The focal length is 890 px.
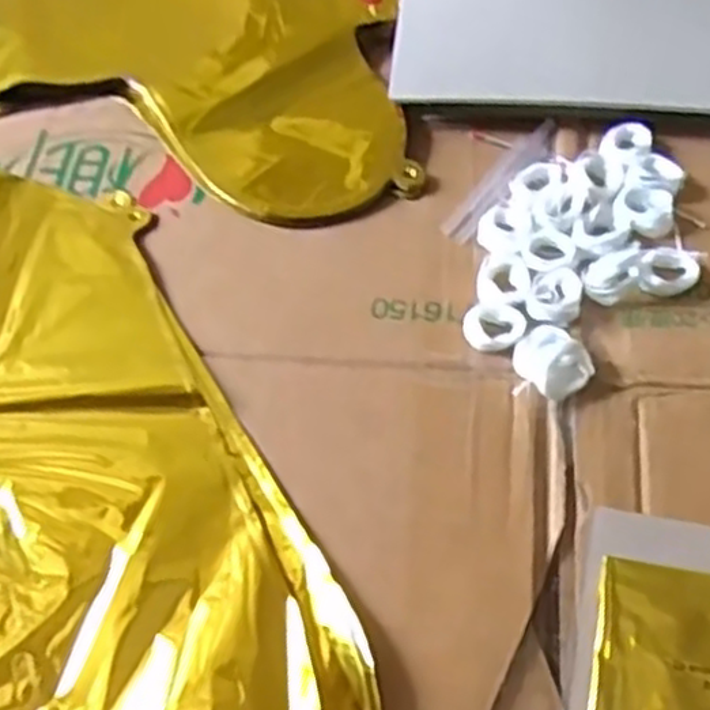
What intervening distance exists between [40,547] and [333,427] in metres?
0.136

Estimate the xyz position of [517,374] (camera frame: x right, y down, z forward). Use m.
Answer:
(0.078, 0.010, 0.420)

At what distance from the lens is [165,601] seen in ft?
1.184

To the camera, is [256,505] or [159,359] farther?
[159,359]

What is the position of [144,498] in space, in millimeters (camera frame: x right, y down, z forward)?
(-89, 63, 389)

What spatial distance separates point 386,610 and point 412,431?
9.0 cm

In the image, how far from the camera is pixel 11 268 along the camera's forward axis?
0.478 metres

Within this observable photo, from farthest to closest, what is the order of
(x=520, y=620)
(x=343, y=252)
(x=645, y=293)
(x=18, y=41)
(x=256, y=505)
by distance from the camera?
(x=18, y=41) > (x=343, y=252) > (x=645, y=293) > (x=256, y=505) > (x=520, y=620)

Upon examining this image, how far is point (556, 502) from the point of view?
382 millimetres

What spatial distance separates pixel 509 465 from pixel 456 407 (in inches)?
1.57

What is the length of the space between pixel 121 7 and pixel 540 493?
432 millimetres

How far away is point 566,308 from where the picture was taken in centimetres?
43.7

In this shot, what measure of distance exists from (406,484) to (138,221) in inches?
8.46

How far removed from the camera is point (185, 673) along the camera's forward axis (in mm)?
340

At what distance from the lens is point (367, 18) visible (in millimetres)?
574

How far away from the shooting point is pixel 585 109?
0.528 metres

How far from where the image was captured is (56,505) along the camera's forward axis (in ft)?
1.290

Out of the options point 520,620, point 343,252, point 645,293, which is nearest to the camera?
point 520,620

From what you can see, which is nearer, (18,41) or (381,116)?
(381,116)

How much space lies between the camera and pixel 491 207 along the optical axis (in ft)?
1.592

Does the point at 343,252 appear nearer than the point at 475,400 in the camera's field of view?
No

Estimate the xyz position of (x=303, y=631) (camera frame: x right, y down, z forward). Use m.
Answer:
(-0.020, 0.110, 0.344)
